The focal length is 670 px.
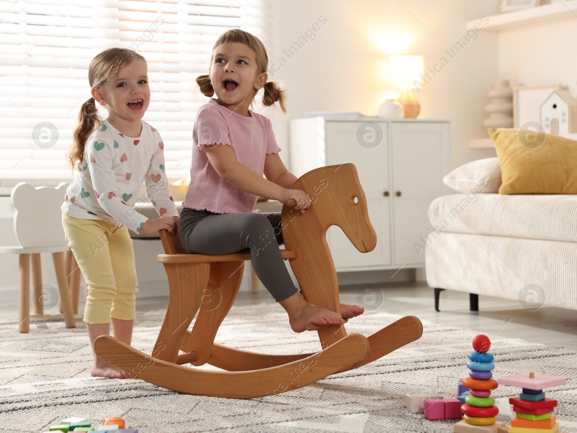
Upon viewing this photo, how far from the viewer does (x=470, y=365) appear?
1.25 m

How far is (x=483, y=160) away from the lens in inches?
111

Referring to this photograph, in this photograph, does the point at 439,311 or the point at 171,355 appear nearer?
the point at 171,355

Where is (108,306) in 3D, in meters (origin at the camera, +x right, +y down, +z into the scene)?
(-0.48, 0.24, 1.78)

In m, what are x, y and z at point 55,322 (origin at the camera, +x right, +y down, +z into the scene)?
(-0.97, 0.44, 2.77)

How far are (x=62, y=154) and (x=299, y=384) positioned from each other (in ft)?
8.26

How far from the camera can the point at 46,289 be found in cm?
300

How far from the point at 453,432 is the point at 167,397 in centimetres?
64

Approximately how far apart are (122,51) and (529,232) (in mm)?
1521

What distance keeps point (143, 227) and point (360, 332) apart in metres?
1.02

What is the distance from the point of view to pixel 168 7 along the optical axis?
11.9 feet

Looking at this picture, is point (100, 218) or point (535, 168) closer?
point (100, 218)

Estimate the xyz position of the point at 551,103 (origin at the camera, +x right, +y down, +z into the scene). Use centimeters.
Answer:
(154, -66, 392)

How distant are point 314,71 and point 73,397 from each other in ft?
9.24

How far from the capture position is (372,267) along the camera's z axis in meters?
3.66

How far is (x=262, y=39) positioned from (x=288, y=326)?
1.96 m

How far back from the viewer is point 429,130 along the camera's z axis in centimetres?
377

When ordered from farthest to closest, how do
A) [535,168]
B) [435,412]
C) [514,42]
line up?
[514,42], [535,168], [435,412]

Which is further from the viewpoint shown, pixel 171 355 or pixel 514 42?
pixel 514 42

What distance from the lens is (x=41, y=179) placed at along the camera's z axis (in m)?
3.44

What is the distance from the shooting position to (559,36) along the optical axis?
3.99 meters

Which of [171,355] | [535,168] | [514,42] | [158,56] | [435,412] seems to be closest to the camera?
[435,412]

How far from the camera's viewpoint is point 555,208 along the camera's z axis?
2.28 metres
